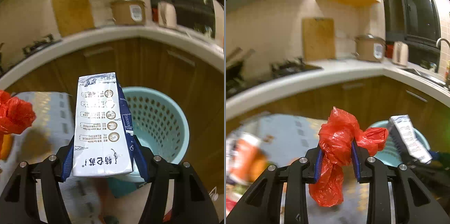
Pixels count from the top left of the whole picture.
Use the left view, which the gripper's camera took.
Report the depth value at point (156, 89). 23.1 inches.
I wonder if the light blue perforated waste basket @ (158, 120) is further away from the camera than point (96, 83). Yes.
In this picture, how far from the camera is point (70, 139)? 7.0 inches.
